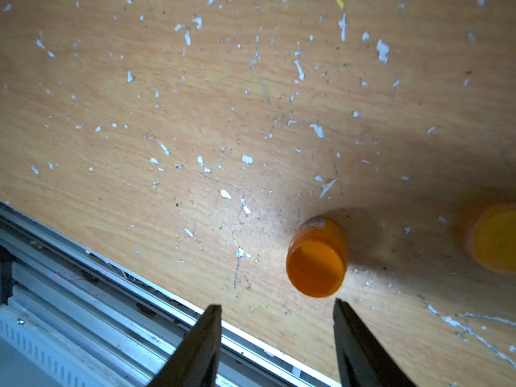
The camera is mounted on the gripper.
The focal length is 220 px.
Prompt: The orange lid is the target. How far do I shift sideways and vertically to align? Roughly is fine. Reply in plain English.
Response: Move 11 cm to the right and 2 cm up to align with the orange lid.

Prompt: In the image from the wrist camera, what shift lines the gripper up on the orange paint jar? Roughly is fine. Reply in plain English.
Response: Move the gripper 2 cm to the right and 1 cm up.

Prompt: Is the tool tip left of the metal rail?
Response: No

Prompt: The metal rail — how far ahead of the fingertips along the approach axis? Roughly is fine. Reply in plain English.
Response: About 10 cm.

Prompt: Measured only along the gripper's pointing direction, how far away from the fingertips is the orange lid? Roughly is fine. Reply in plain English.
Response: Approx. 2 cm.

